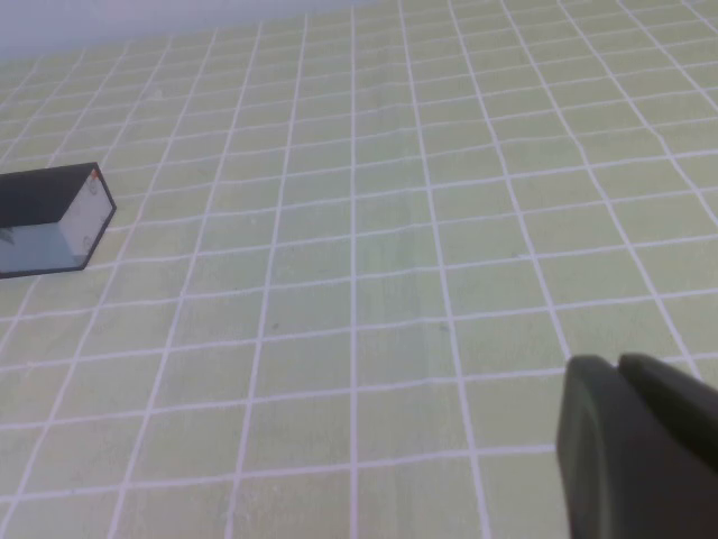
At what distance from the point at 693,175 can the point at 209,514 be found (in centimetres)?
30.0

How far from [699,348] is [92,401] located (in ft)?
0.878

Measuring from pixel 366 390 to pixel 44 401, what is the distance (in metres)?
0.155

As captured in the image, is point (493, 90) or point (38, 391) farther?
point (493, 90)

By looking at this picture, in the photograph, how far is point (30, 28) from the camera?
2.281 ft

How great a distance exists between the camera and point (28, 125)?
571 millimetres

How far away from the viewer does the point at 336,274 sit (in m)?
0.358

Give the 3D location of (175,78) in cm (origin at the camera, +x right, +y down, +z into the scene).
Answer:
(-15.8, -18.0, 59.9)

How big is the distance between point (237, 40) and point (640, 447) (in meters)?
0.631

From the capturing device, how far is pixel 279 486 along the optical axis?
266 mm

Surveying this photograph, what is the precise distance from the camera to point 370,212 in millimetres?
394

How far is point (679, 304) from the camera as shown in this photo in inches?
11.87

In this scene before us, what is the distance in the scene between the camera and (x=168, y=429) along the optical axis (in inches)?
11.73

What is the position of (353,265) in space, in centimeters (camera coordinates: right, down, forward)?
(-0.1, -1.0, 36.1)

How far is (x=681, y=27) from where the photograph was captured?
0.508 m

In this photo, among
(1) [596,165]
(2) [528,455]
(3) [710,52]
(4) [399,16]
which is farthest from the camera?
(4) [399,16]

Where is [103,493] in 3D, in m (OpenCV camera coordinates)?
(-0.103, 0.085, 0.279)

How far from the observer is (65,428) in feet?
1.015

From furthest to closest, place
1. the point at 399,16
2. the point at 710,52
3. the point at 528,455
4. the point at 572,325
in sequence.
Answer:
the point at 399,16
the point at 710,52
the point at 572,325
the point at 528,455

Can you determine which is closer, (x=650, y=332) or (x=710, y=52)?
(x=650, y=332)

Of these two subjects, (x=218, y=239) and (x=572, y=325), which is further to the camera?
(x=218, y=239)

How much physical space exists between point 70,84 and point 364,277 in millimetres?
422

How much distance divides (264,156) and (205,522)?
271 mm
